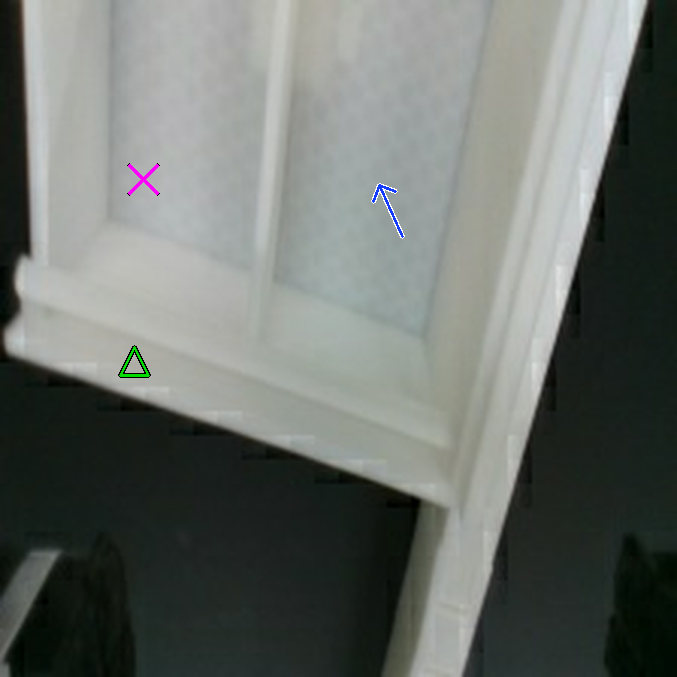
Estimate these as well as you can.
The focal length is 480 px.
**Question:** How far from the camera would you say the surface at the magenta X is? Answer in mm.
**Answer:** 175 mm

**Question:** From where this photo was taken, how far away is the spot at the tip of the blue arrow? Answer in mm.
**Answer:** 174 mm

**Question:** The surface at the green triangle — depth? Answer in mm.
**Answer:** 137 mm

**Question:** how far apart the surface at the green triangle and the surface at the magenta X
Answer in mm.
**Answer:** 54 mm

